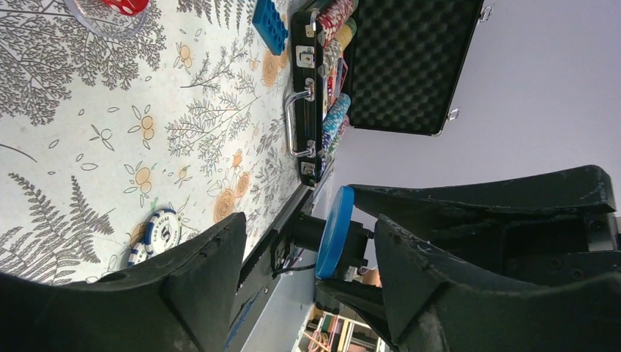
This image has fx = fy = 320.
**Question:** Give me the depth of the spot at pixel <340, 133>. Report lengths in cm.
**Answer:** 63.1

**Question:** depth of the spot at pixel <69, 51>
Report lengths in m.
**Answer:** 0.154

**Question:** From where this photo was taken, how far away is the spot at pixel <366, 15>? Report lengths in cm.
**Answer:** 55.7

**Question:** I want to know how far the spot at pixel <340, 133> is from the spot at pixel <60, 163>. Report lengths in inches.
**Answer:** 20.2

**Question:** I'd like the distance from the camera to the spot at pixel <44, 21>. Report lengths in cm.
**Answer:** 14.1

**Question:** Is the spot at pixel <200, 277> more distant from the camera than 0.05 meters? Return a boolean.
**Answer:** true

